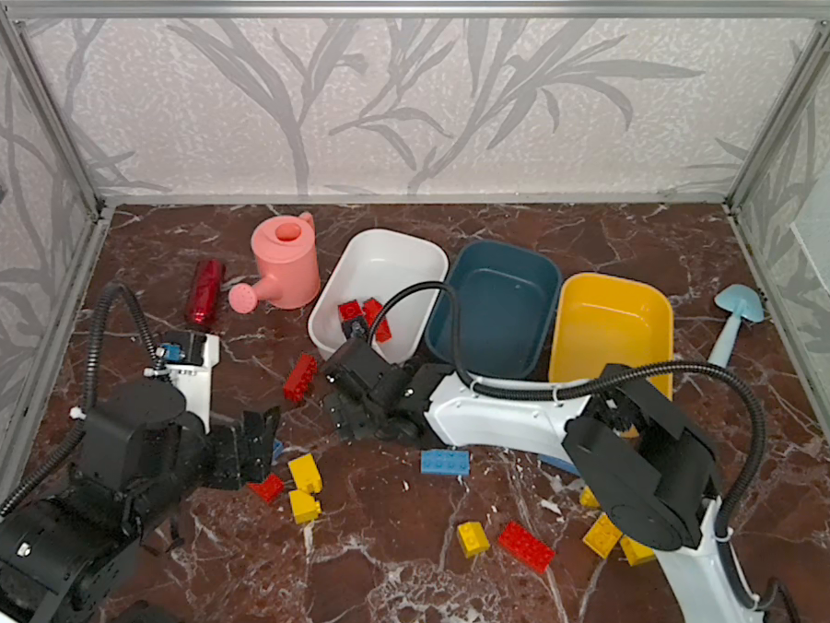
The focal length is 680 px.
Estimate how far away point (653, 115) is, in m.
1.15
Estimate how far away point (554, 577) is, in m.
0.83
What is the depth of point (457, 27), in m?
1.02
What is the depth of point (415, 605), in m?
0.81
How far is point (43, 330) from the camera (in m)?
1.11
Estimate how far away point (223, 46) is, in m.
1.03
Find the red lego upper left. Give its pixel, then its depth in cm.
(296, 388), 96.5 cm
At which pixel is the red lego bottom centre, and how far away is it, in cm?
(519, 541), 83.2 cm
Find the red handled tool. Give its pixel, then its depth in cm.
(205, 289), 106.3 cm
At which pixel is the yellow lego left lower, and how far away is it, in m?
(306, 510), 0.860 m
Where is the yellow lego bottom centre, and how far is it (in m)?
(474, 541), 0.829 m
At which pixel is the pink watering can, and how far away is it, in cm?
(284, 247), 101.6 cm
